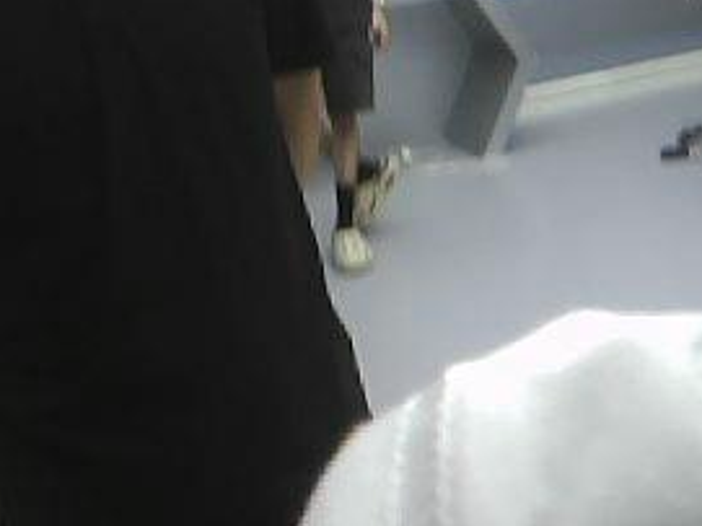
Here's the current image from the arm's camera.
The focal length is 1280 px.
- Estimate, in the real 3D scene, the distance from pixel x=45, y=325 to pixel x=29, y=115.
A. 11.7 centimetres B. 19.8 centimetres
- B.
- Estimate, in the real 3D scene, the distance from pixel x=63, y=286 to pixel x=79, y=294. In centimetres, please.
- 1.5 centimetres
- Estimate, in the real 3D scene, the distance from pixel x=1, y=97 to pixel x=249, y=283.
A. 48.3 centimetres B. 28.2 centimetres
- B.
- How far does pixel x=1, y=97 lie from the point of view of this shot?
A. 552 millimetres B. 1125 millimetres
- B.
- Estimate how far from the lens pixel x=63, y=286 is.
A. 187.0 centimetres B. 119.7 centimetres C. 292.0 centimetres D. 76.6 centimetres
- B.
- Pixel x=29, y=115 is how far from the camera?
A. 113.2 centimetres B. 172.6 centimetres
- A.
